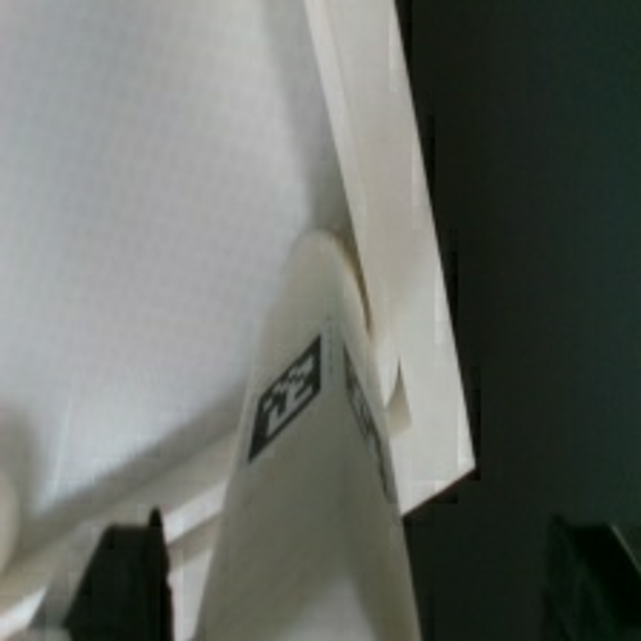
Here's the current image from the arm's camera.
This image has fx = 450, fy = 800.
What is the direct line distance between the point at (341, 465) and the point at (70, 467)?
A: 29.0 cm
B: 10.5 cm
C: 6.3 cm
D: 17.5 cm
D
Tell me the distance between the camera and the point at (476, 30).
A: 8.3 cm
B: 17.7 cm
B
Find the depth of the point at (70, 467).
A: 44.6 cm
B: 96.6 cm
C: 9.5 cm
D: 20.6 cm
D
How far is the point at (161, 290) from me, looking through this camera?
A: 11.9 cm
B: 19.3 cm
B
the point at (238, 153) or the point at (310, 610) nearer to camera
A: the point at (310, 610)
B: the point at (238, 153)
A
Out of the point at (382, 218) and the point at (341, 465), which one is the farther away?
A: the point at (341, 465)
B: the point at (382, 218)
B
